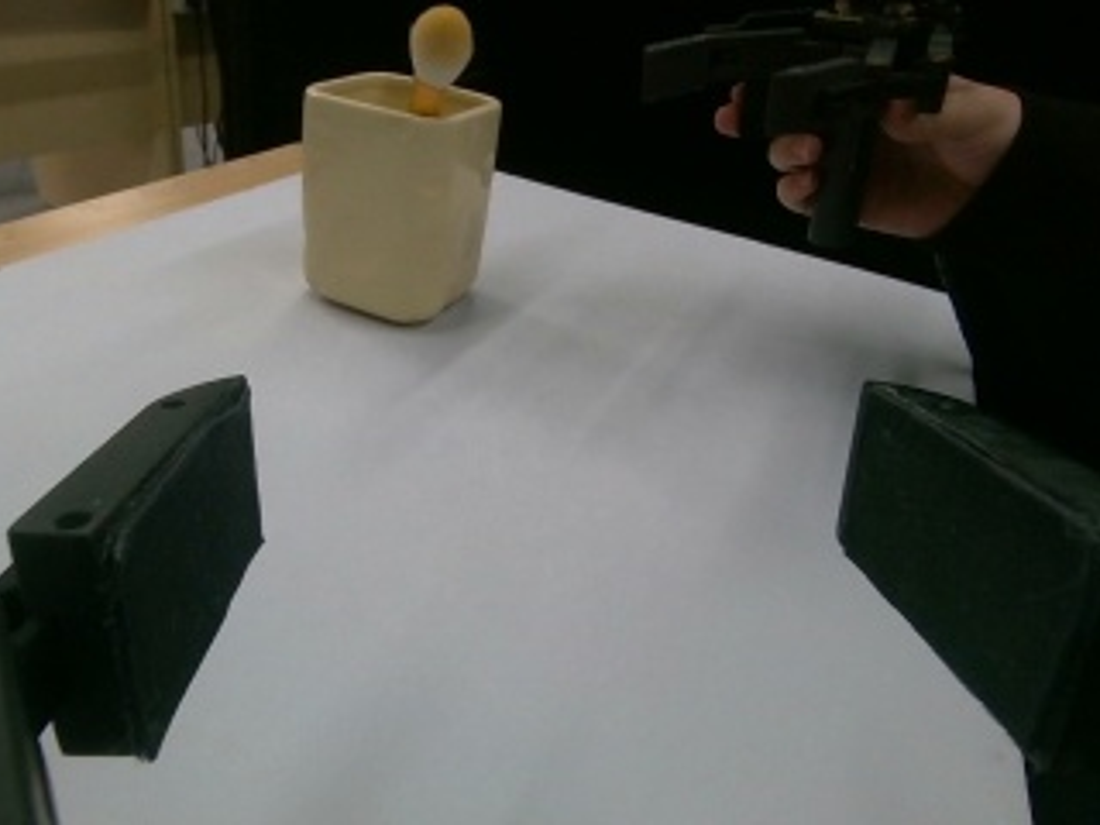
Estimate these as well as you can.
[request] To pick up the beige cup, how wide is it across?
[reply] Around 94 mm
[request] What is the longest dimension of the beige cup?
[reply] Around 133 mm
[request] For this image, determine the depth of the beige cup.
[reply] Around 353 mm
